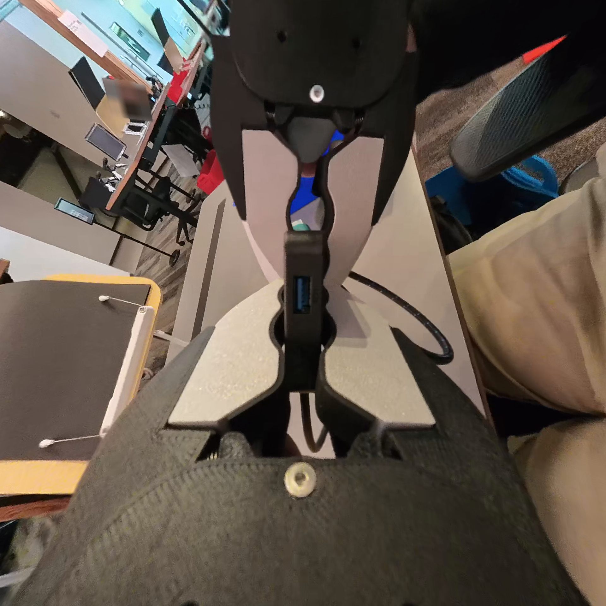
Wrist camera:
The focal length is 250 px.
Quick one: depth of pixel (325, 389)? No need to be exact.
7 centimeters or so.
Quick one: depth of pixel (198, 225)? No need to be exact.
95 centimeters or so.
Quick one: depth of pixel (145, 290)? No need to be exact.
48 centimeters or so.
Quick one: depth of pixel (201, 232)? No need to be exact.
90 centimeters or so.
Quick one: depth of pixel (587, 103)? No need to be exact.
19 centimeters or so.
